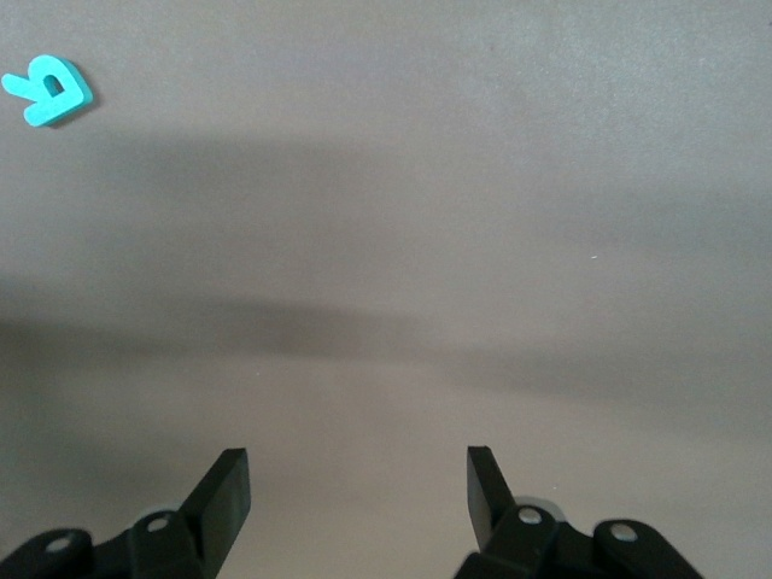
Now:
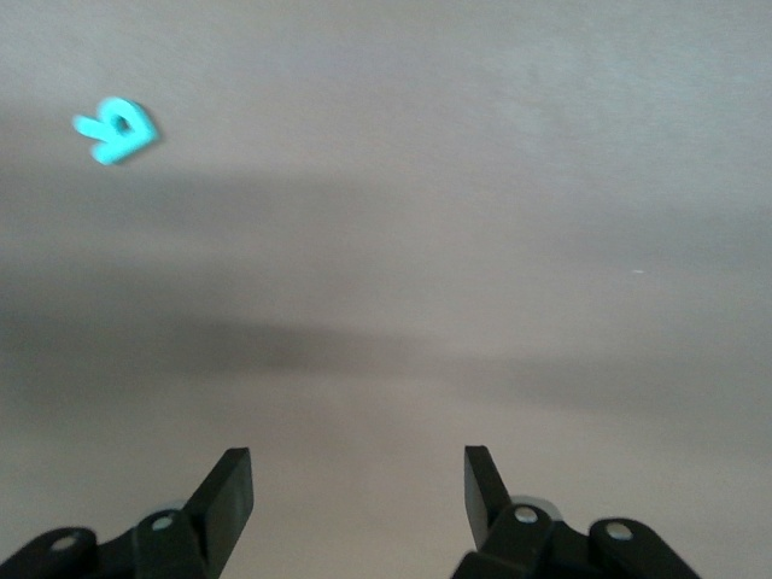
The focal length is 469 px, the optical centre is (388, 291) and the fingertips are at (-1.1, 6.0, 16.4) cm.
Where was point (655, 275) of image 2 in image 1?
[613, 261]
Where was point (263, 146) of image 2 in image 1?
[211, 113]
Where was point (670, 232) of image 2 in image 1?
[628, 217]
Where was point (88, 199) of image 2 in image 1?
[21, 164]
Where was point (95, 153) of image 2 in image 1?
[25, 115]
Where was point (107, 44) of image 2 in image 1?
out of view
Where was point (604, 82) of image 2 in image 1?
[566, 59]
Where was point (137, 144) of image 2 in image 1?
[72, 106]
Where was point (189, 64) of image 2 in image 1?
[126, 20]
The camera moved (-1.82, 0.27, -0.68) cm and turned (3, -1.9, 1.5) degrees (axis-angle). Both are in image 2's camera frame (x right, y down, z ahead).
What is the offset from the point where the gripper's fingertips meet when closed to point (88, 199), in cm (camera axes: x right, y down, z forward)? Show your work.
Same point in image 1: (21, 164)
Lens distortion: small
Corrected for the turn = (21, 164) rotated by (-3, 1.9, -1.5) degrees = (47, 202)
Disparity in x = 47 − 88 = -41 px
Pixels from centre = 47 − 388 = -341 px
Depth = (focal length × move right − pixels from centre × move ahead) / disparity = (469 × (-1.82) − (-341) × (-0.68)) / (-41) = (-853.58 − 231.88) / (-41) = -1085.46 / (-41) = 26.5 cm
Right of the camera ≈ -17.2 cm
Down from the camera ≈ -5.3 cm
Offset = (right, down, depth) − fingertips = (-17.2, -5.3, 26.5) − (-1.1, 6.0, 16.4) = (-16.1, -11.3, 10.1) cm
If I closed now, would that point be between the fingertips? no
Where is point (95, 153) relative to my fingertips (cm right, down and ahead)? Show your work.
Same point in image 1: (25, 115)
Lens distortion: small
Corrected for the turn = (25, 115) rotated by (-3, 1.9, -1.5) degrees = (51, 155)
Disparity in x = 51 − 95 = -44 px
Pixels from centre = 51 − 388 = -337 px
Depth = (focal length × move right − pixels from centre × move ahead) / disparity = (469 × (-1.82) − (-337) × (-0.68)) / (-44) = (-853.58 − 229.16) / (-44) = -1082.74 / (-44) = 24.6 cm
Right of the camera ≈ -15.6 cm
Down from the camera ≈ -7.3 cm
Offset = (right, down, depth) − fingertips = (-15.6, -7.3, 24.6) − (-1.1, 6.0, 16.4) = (-14.5, -13.3, 8.2) cm
If I closed now, would that point be between the fingertips? no
